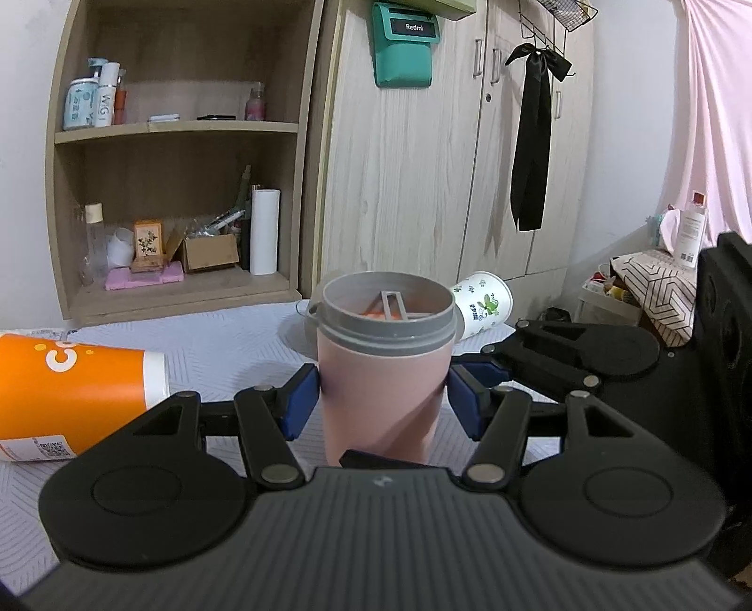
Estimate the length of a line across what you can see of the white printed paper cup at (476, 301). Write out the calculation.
True size ≈ 6.1 cm
Endpoints: (466, 277), (488, 328)
Size in pixels = √((488 − 466)² + (328 − 277)²) = 56 px
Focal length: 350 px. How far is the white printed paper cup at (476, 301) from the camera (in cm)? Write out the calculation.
Depth = focal length × true size ÷ size in pixels = 350 × 6.1 ÷ 56 = 38.1 cm
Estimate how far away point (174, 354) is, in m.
0.269
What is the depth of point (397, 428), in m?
0.130
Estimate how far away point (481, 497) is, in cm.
5.2
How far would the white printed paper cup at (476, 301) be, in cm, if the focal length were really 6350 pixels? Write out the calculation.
Depth = focal length × true size ÷ size in pixels = 6350 × 6.1 ÷ 56 = 691.7 cm
